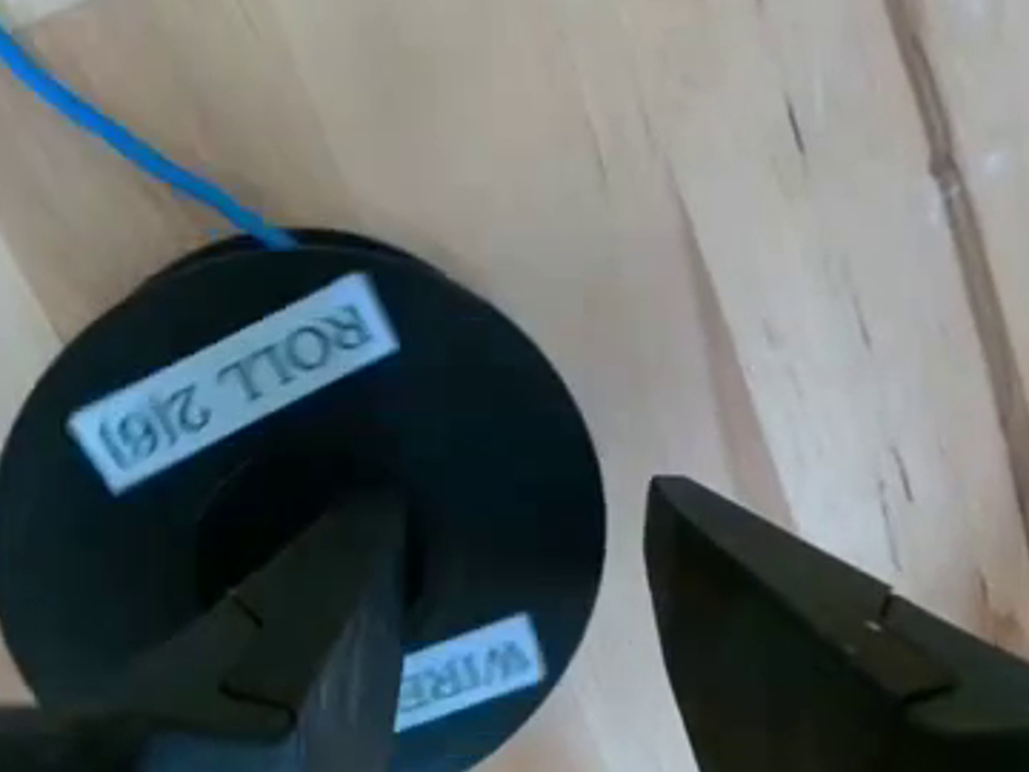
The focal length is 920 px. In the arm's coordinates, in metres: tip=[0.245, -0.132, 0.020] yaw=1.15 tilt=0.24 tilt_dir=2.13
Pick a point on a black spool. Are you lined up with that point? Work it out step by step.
Black spool: pixel (281, 507)
Going straight down, the gripper lands at: (531, 524)
Offset right in the image ≈ -0.029 m
Offset up in the image ≈ 0.006 m
Image right, in the arm's axes = (cos(yaw), sin(yaw)) = (cos(1.15), sin(1.15)) = (0.408, 0.913)
Image up, in the arm's axes = (-sin(yaw), cos(yaw)) = (-0.913, 0.408)
Move = offset right × image right + offset up × image up = -0.029 × (0.408, 0.913) + 0.006 × (-0.913, 0.408) = (-0.017, -0.024) m
New position = tip + move = (0.245, -0.132) + (-0.017, -0.024) = (0.228, -0.156) m
Distance to move = √((-0.017)² + (-0.024)²) = 0.029 m
Lined up (within 0.02 m)? 0.029 ≥ 0.02, so no
